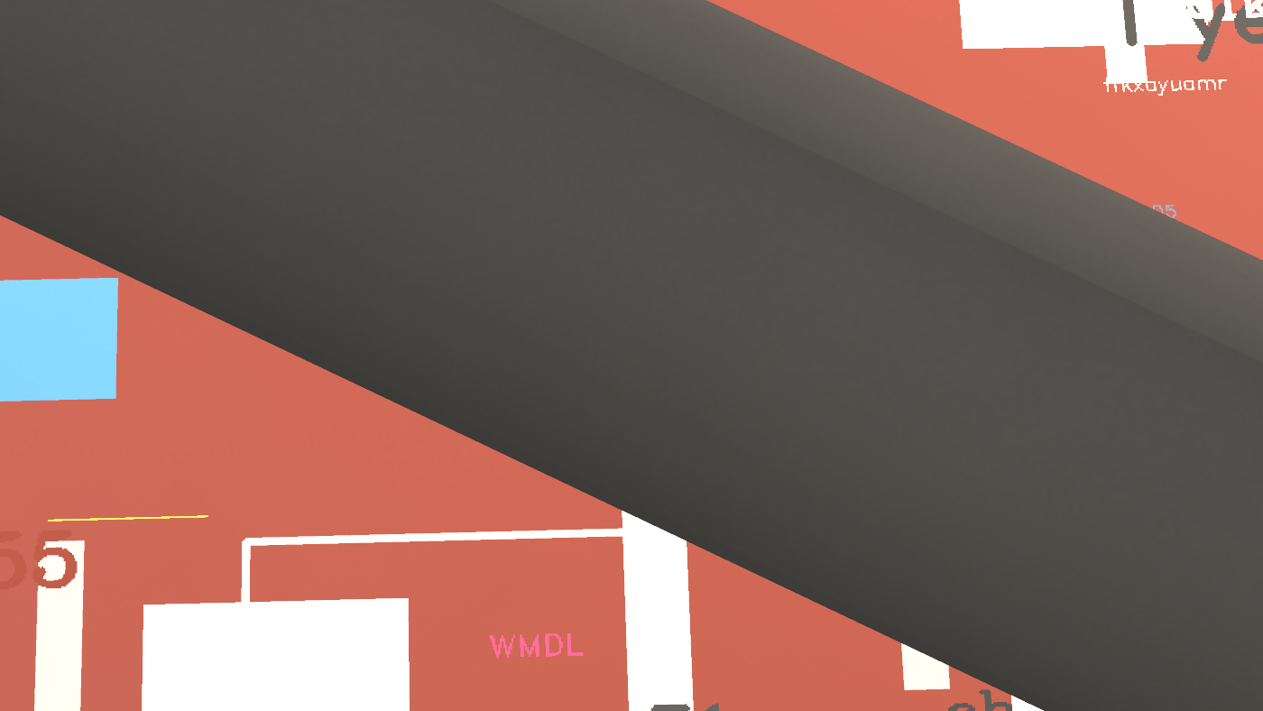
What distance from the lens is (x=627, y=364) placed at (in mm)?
392

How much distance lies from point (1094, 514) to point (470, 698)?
14.75 inches

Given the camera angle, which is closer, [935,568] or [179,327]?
[935,568]

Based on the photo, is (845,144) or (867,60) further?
(867,60)

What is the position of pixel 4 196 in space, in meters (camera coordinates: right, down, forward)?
(-0.062, -0.016, 0.406)

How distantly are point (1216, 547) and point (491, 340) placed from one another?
0.237 feet

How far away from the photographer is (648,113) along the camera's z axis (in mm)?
392

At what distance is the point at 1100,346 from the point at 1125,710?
0.121 feet

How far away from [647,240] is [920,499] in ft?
0.118

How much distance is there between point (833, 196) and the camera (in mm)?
391

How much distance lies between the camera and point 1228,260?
402 mm

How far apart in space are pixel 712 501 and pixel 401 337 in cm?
3.4

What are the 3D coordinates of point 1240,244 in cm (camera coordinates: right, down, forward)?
(11.8, -2.1, 79.1)

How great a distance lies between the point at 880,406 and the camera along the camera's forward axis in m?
0.388

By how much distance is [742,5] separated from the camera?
811 mm

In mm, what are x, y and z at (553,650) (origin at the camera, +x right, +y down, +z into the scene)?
(-14, 55, 755)

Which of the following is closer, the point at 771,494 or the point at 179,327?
the point at 771,494

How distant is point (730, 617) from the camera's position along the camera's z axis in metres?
0.758

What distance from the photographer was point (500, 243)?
390 mm

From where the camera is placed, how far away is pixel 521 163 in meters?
0.389
